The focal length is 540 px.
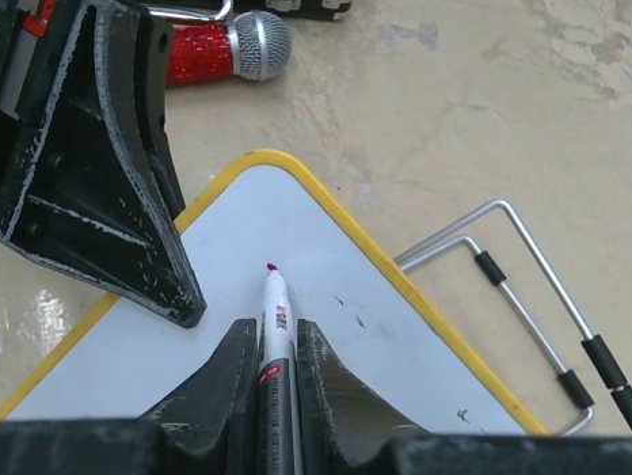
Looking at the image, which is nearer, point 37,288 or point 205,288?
point 205,288

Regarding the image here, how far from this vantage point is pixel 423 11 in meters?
0.49

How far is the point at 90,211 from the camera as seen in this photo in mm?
200

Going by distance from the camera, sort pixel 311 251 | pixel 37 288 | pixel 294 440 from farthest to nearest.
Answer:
pixel 37 288, pixel 311 251, pixel 294 440

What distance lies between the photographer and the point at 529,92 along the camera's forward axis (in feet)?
1.56

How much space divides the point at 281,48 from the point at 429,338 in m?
0.28

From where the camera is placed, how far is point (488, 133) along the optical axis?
45.0 centimetres

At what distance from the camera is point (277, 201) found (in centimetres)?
20.0

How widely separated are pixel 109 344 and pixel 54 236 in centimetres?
5.2

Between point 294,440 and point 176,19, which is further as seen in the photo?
point 176,19

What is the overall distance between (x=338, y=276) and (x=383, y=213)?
211 mm

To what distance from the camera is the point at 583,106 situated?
1.571ft

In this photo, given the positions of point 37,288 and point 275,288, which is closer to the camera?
point 275,288

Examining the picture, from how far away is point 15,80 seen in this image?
174 mm

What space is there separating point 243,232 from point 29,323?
0.687 feet

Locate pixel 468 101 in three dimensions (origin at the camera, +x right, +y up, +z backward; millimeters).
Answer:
(127, 113, -460)

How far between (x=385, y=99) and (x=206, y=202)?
281 millimetres

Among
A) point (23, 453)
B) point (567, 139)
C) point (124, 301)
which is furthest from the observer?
point (567, 139)

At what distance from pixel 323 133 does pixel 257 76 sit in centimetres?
6.7

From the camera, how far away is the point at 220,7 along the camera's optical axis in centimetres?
41.2

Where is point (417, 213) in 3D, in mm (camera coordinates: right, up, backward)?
(75, 17, -409)

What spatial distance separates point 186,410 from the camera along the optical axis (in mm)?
81

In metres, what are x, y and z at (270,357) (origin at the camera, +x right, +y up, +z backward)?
(-0.011, -0.030, -0.130)
